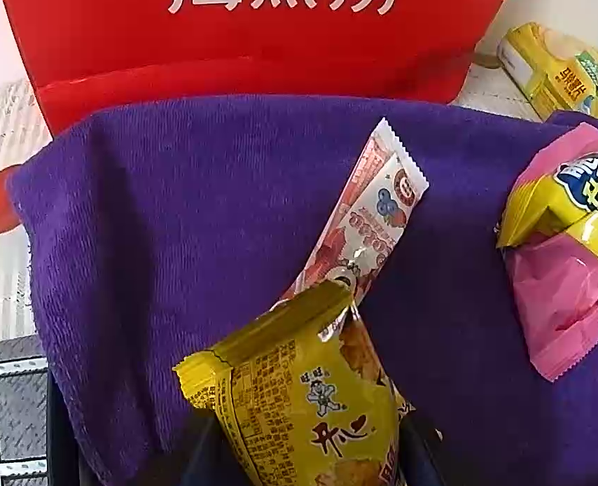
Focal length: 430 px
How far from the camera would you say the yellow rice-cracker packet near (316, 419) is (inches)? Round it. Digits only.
4
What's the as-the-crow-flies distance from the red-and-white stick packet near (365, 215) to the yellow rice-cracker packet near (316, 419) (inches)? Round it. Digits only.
3
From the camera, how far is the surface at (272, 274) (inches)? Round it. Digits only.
7
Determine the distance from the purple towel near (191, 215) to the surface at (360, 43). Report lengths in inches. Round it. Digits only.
4
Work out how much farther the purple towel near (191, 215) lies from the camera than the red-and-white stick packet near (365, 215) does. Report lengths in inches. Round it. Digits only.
1
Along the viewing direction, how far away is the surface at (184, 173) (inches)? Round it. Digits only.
7
